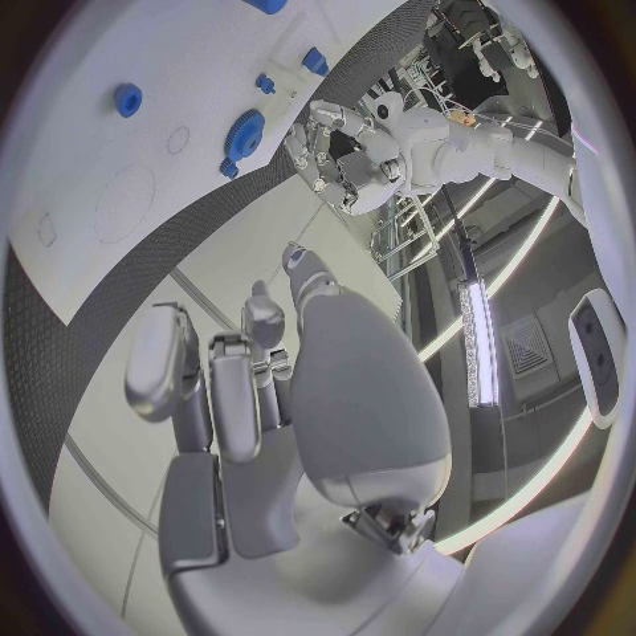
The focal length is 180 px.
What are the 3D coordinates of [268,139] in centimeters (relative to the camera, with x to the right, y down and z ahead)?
(-7.2, -23.5, 23.4)

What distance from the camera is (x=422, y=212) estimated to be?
96.2 centimetres

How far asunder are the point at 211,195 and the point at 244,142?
0.10m

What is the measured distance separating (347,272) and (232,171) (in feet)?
3.06

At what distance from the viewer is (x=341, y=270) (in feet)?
3.43

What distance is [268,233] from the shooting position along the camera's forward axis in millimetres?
819

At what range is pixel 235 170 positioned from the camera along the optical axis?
19.4cm

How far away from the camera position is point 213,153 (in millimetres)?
153

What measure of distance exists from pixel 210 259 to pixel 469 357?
1060mm

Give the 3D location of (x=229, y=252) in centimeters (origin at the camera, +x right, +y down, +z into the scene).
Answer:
(-37.2, -23.4, 73.9)

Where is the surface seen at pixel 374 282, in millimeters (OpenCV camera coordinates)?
(422, -186, 1160)

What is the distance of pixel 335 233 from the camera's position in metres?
1.00

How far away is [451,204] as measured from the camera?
1.625 feet

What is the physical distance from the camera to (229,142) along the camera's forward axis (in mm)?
154

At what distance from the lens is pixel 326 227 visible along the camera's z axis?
3.194ft

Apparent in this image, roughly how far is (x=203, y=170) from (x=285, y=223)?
73.7cm

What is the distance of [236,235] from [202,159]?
667 millimetres

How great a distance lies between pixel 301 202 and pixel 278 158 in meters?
0.58
